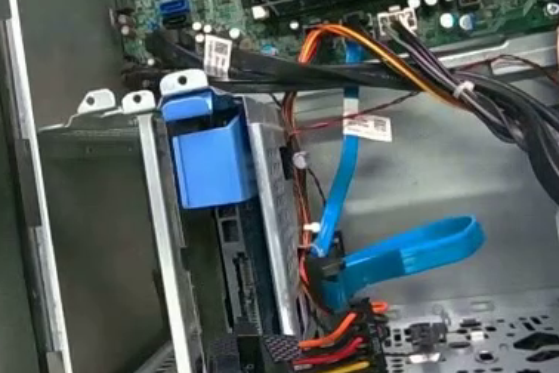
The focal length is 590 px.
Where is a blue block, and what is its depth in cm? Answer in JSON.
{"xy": [210, 157], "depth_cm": 20.6}
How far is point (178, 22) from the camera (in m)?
0.35
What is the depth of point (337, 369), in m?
0.18
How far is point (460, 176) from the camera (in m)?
0.33
